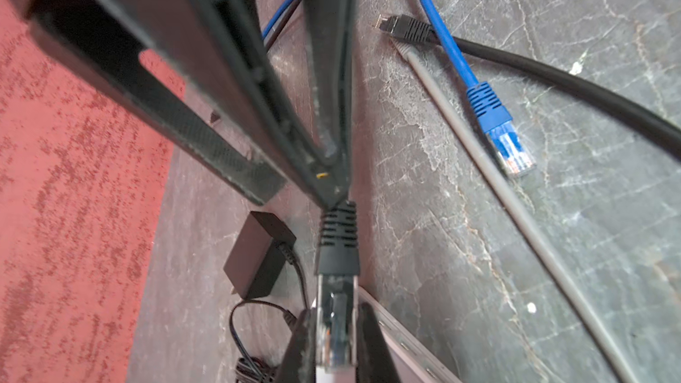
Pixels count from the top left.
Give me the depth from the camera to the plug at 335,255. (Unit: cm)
9.0 centimeters
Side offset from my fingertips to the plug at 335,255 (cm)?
Right by 0.1 centimeters
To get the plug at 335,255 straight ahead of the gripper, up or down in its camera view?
Up
